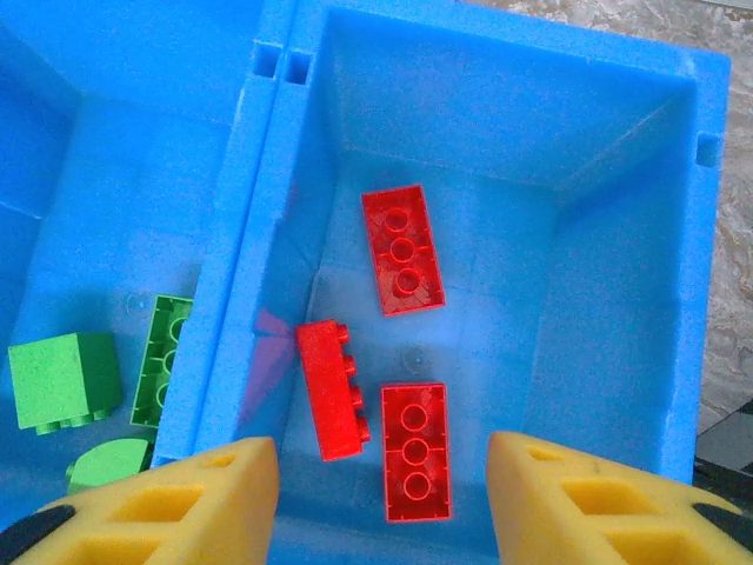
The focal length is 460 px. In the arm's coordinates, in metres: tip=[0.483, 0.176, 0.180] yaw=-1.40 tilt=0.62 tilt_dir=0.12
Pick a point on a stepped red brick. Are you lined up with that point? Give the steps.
Stepped red brick: at (335, 399)
Going straight down, the gripper lands at: (372, 401)
Error right in the image ≈ -0.018 m
Error up in the image ≈ 0.004 m
Image right, in the arm's axes = (cos(yaw), sin(yaw)) = (cos(-1.40), sin(-1.40)) = (0.170, -0.985)
Image up, in the arm's axes = (-sin(yaw), cos(yaw)) = (0.985, 0.170)
Move = error right * image right + error up * image up = -0.018 * (0.170, -0.985) + 0.004 * (0.985, 0.170) = (0.001, 0.018) m
Goal = tip + move = (0.483, 0.176) + (0.001, 0.018) = (0.484, 0.194) m
Length of the move = sqrt(0.001^2 + 0.018^2) = 0.018 m
Lined up (within 0.02 m)? 0.018 < 0.02, so yes
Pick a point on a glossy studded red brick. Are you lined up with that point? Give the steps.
Glossy studded red brick: at (406, 267)
Going straight down, the gripper lands at: (372, 401)
Error right in the image ≈ 0.018 m
Error up in the image ≈ 0.067 m
Image right, in the arm's axes = (cos(yaw), sin(yaw)) = (cos(-1.40), sin(-1.40)) = (0.170, -0.985)
Image up, in the arm's axes = (-sin(yaw), cos(yaw)) = (0.985, 0.170)
Move = error right * image right + error up * image up = 0.018 * (0.170, -0.985) + 0.067 * (0.985, 0.170) = (0.069, -0.006) m
Goal = tip + move = (0.483, 0.176) + (0.069, -0.006) = (0.552, 0.170) m
Length of the move = sqrt(0.069^2 + (-0.006)^2) = 0.069 m
Lined up (within 0.02 m)? 0.069 >= 0.02, so no
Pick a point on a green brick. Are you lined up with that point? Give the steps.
Green brick: at (64, 376)
Going straight down, the gripper lands at: (372, 401)
Error right in the image ≈ -0.142 m
Error up in the image ≈ 0.016 m
Image right, in the arm's axes = (cos(yaw), sin(yaw)) = (cos(-1.40), sin(-1.40)) = (0.170, -0.985)
Image up, in the arm's axes = (-sin(yaw), cos(yaw)) = (0.985, 0.170)
Move = error right * image right + error up * image up = -0.142 * (0.170, -0.985) + 0.016 * (0.985, 0.170) = (-0.008, 0.143) m
Goal = tip + move = (0.483, 0.176) + (-0.008, 0.143) = (0.475, 0.319) m
Length of the move = sqrt((-0.008)^2 + 0.143^2) = 0.143 m
Lined up (within 0.02 m)? 0.143 >= 0.02, so no
